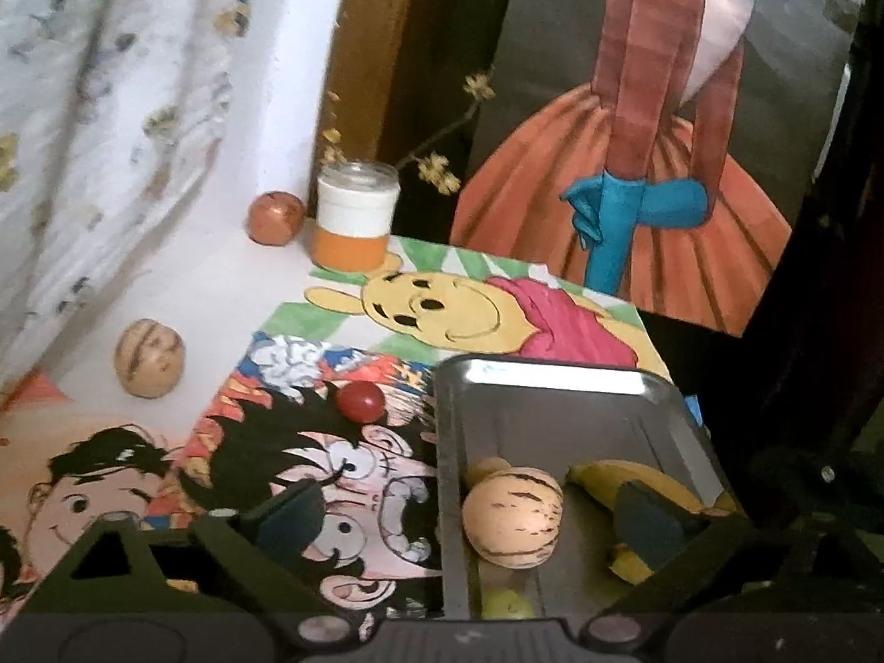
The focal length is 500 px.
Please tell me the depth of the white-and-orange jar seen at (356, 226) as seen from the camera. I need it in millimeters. 471 mm
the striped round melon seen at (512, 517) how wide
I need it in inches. 2.0 in
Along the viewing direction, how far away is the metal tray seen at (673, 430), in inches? 14.6 in
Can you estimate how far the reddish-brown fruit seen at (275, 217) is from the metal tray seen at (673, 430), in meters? 0.449 m
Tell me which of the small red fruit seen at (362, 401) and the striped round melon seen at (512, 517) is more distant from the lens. the small red fruit
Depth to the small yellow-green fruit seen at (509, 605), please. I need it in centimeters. 20.9 cm
